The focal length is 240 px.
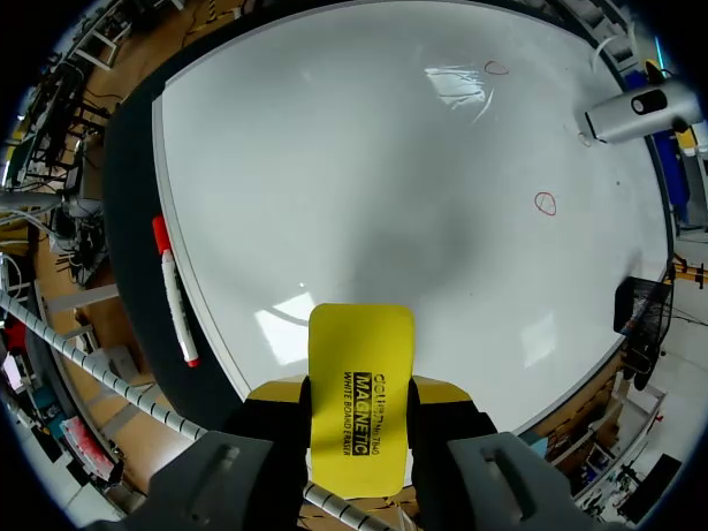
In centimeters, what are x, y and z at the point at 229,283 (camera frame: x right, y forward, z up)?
(-10.6, 18.7, -1.5)

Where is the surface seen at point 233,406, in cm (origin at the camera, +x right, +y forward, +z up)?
(-12.8, 20.0, -14.5)

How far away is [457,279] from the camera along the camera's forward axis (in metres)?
0.19

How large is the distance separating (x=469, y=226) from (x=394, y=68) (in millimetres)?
165

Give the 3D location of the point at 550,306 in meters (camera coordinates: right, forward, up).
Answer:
(0.206, 0.190, -0.041)

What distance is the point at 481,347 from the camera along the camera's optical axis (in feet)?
0.63

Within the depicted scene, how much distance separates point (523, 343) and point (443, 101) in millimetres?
246

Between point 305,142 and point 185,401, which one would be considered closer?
point 305,142

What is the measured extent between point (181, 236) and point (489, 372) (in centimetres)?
32.2

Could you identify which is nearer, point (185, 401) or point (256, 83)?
point (256, 83)

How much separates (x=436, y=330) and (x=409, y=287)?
0.148 feet

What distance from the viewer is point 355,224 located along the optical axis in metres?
0.18

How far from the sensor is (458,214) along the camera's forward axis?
0.18 metres

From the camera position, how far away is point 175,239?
183mm

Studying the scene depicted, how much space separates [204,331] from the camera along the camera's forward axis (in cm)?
19.1

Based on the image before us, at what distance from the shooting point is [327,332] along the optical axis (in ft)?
0.32

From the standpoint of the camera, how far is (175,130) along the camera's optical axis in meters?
0.17

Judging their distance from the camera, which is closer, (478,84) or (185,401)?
(478,84)

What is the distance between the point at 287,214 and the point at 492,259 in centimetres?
17.5

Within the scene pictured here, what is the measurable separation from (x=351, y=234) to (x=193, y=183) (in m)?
0.15

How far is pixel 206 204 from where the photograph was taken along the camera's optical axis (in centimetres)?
18.1
